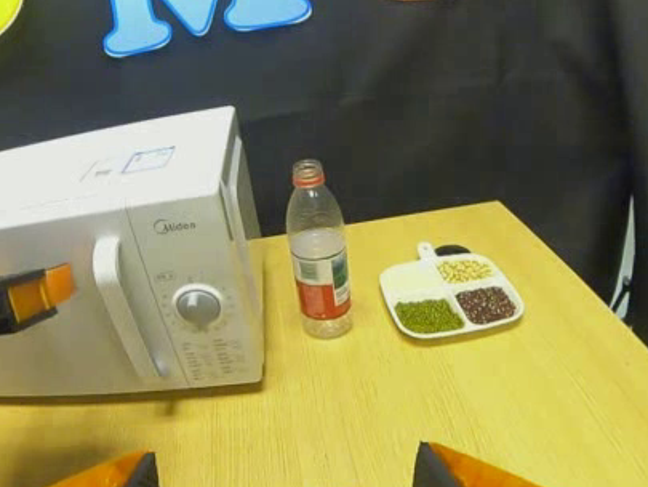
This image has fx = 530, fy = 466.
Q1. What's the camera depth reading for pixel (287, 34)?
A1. 0.73 m

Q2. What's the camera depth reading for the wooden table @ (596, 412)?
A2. 0.40 m

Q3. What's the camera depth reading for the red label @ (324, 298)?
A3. 0.53 m

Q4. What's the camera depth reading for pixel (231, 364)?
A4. 0.47 m

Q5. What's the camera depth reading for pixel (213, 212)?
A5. 0.39 m

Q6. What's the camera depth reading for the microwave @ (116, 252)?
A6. 0.39 m

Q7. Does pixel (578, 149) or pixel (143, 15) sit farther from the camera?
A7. pixel (578, 149)

